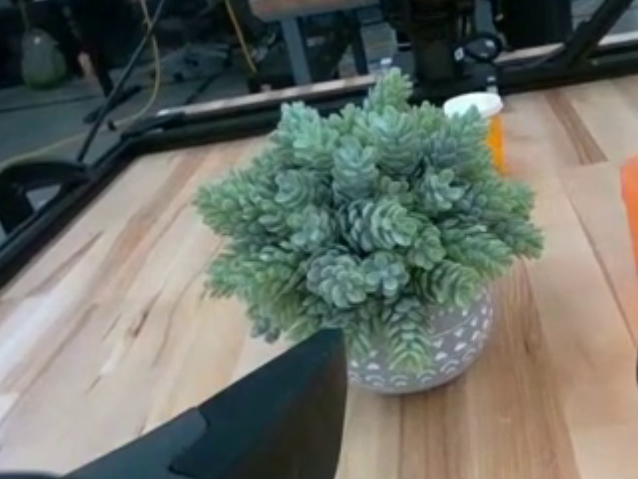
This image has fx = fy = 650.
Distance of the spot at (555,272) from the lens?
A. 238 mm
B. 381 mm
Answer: B
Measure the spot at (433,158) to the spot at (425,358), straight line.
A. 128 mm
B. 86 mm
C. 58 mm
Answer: B
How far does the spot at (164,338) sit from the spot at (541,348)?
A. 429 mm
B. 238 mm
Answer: B
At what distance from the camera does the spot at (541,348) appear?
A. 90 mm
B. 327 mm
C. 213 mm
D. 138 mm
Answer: B
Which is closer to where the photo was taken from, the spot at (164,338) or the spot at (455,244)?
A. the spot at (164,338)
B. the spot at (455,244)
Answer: B
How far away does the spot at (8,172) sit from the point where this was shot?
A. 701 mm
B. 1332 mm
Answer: A
